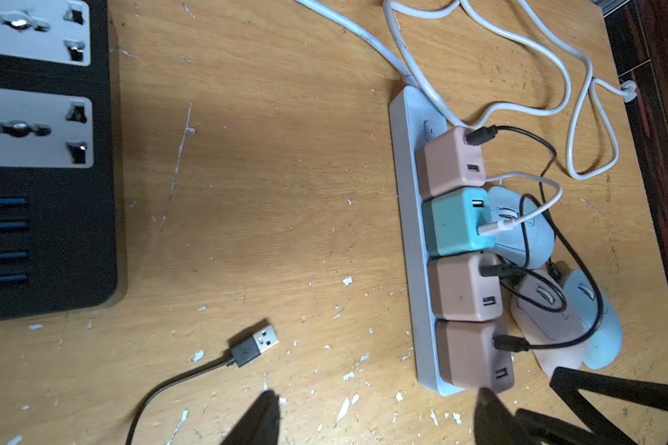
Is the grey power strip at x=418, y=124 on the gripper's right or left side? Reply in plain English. Relative to the gripper, the grey power strip at x=418, y=124 is on the right.
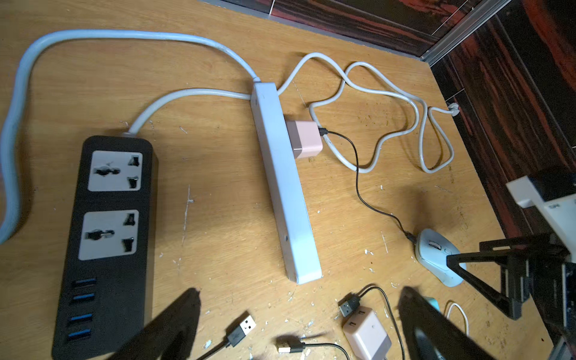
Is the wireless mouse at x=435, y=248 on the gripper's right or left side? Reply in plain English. Relative to the gripper, the wireless mouse at x=435, y=248 is on the right.
